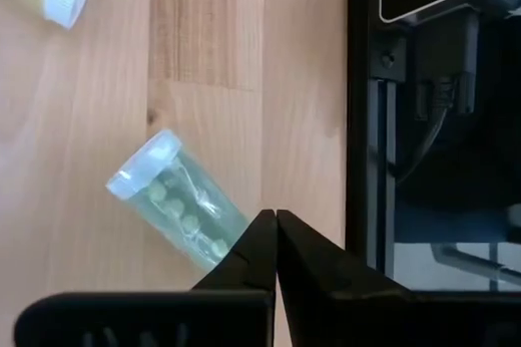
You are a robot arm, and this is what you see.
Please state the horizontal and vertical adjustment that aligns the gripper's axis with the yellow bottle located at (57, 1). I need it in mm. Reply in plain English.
To center the yellow bottle located at (57, 1) on the tool axis, the gripper moves 70 mm left and 71 mm up.

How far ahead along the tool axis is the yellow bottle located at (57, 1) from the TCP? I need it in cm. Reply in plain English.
The approach depth from the fingertips to the yellow bottle located at (57, 1) is about 1.9 cm.

